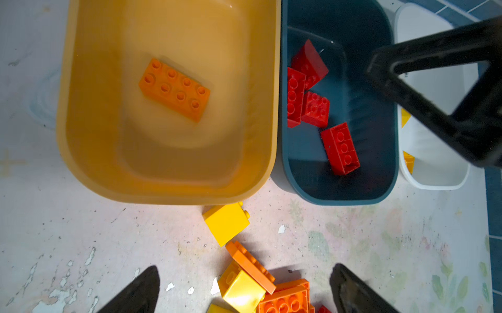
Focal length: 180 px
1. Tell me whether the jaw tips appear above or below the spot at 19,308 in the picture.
In the picture, the jaw tips are above the spot at 19,308.
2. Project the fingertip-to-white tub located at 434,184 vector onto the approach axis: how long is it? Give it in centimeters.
16cm more.
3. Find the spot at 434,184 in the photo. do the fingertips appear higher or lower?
The fingertips are lower in the photo.
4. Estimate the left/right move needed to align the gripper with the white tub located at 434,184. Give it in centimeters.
28cm to the right or so.
